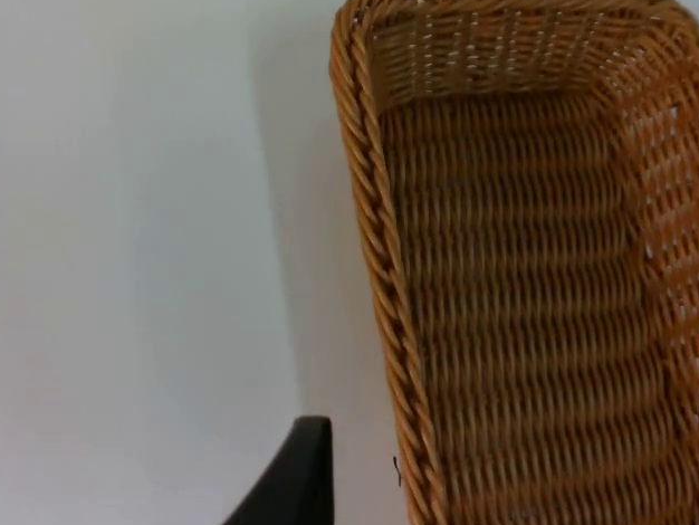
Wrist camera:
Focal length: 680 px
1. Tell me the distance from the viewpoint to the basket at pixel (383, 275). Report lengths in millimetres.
Approximately 255 millimetres.
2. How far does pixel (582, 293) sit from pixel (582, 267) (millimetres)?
About 13 millimetres apart.
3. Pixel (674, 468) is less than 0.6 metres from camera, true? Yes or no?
Yes
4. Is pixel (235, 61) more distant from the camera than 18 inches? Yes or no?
No
